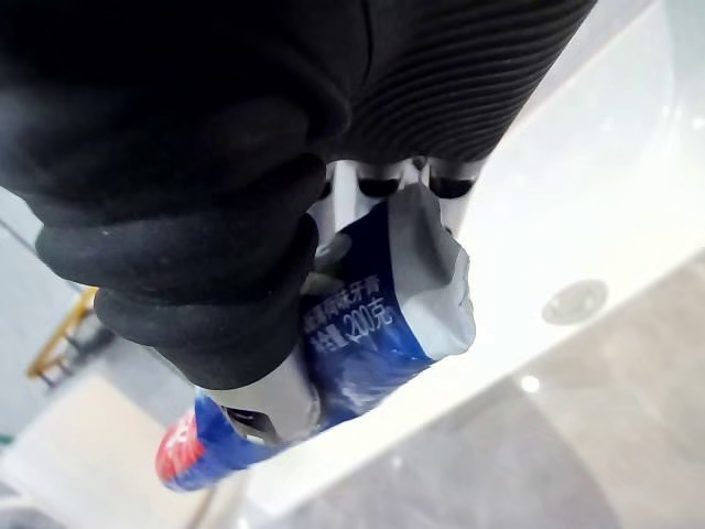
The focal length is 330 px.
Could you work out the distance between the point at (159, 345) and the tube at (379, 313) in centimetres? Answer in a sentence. The real-world distance between the point at (159, 345) and the tube at (379, 313) is approximately 4.6 centimetres.
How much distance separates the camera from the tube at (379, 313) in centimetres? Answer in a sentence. As far as I can tell, the tube at (379, 313) is 7.9 centimetres from the camera.
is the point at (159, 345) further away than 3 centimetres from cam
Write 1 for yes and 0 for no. 1
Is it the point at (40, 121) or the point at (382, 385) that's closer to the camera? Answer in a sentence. The nearer to the camera, of the point at (40, 121) and the point at (382, 385), is the point at (40, 121).
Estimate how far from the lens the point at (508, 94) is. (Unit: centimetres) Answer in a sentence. The z-distance from the camera to the point at (508, 94) is 7.5 centimetres.
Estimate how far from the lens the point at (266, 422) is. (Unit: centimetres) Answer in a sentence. Relative to the camera, the point at (266, 422) sits at a depth of 8.4 centimetres.
